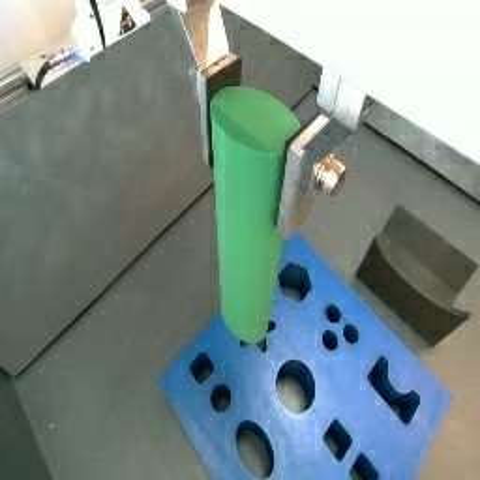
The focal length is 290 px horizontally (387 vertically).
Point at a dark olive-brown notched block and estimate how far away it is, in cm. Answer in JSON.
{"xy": [419, 272], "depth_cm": 43.1}
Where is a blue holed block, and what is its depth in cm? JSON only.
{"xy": [195, 370], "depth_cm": 35.2}
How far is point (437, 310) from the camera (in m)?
0.350
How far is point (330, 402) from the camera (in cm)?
31.3
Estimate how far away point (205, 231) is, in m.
0.469
